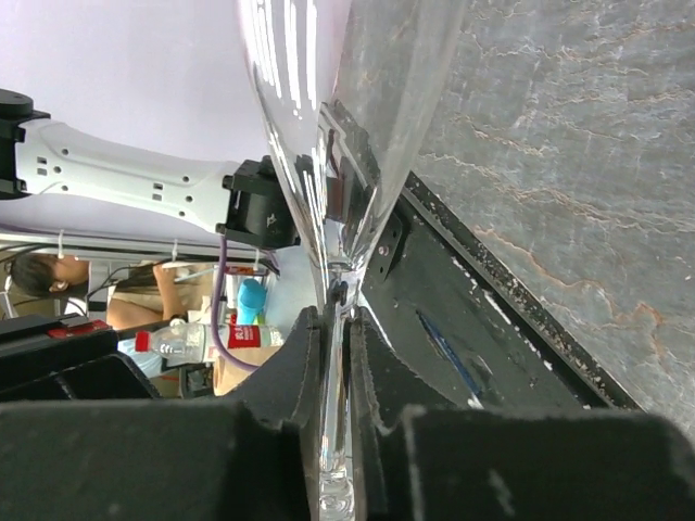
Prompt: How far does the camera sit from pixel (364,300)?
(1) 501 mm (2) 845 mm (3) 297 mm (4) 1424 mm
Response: (1)

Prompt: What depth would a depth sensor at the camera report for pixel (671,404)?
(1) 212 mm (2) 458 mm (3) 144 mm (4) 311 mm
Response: (1)

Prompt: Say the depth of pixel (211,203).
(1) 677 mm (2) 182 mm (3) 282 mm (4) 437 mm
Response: (4)

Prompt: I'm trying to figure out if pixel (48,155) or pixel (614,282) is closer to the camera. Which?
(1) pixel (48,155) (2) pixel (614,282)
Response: (2)

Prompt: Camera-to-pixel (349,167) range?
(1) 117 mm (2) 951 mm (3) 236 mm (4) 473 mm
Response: (1)

